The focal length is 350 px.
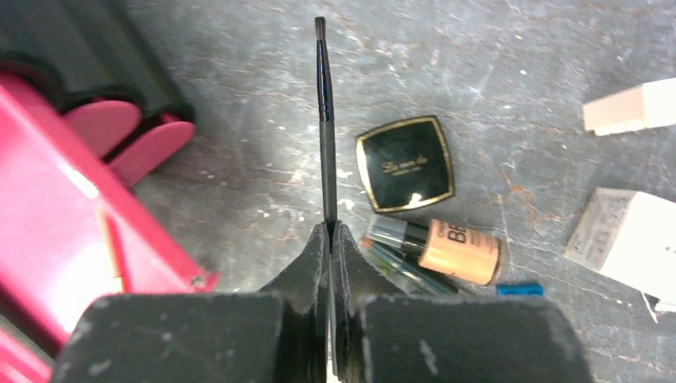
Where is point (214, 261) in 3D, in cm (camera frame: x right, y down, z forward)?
(-10.9, 6.1, 30.8)

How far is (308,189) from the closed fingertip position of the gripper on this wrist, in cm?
14.3

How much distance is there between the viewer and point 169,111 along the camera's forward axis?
0.850 ft

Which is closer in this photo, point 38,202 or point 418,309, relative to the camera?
point 418,309

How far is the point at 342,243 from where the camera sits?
0.381 feet

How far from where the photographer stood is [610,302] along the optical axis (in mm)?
255

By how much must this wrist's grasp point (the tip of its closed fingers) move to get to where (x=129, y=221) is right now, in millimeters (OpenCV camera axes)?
(-97, -3, 14)

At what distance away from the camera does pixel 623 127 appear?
0.712 feet

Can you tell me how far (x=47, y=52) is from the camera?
6.82 inches

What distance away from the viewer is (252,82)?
29.1cm

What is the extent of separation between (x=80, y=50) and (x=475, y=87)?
26.3 centimetres

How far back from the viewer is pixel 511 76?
0.256 m

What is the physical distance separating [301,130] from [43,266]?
0.192m

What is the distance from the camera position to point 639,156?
245 mm

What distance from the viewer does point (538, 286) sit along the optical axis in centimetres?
25.8

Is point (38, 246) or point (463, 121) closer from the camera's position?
point (38, 246)

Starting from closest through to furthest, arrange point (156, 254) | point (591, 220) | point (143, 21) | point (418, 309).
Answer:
1. point (418, 309)
2. point (156, 254)
3. point (591, 220)
4. point (143, 21)

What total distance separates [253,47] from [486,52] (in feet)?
0.613

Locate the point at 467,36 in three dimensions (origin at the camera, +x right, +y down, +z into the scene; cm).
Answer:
(10.0, -11.8, 26.0)

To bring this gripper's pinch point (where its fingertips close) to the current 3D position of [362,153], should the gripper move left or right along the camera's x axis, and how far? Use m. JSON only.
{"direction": "right", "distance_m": 0.021}

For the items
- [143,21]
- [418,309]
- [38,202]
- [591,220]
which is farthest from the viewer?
[143,21]

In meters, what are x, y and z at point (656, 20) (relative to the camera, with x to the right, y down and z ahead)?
(0.222, -0.119, 0.238)

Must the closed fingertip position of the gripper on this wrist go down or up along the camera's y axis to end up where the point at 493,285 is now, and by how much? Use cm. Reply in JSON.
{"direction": "down", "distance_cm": 5.6}

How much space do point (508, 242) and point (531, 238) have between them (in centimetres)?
1.6

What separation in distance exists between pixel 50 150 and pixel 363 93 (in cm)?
20.3

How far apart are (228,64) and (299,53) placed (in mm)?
63

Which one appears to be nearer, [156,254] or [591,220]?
[156,254]
